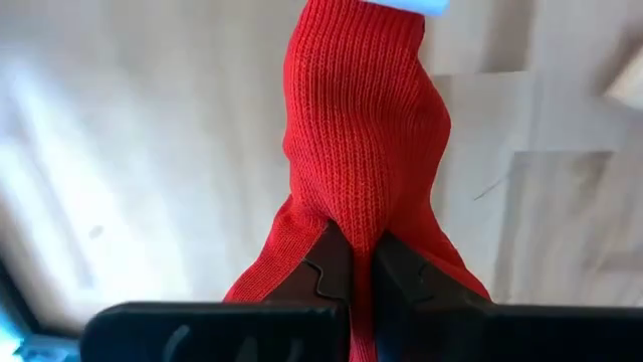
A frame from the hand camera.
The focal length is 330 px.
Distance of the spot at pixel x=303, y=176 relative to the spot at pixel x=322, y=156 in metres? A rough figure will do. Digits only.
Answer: 0.01
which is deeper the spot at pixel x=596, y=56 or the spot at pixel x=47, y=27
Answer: spot at pixel x=47, y=27
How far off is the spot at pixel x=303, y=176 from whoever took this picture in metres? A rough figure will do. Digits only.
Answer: 0.09
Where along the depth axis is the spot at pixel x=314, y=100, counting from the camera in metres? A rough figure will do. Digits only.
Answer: 0.09
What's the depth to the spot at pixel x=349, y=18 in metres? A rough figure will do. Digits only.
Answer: 0.09
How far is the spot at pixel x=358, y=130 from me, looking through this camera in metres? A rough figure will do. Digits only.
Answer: 0.09
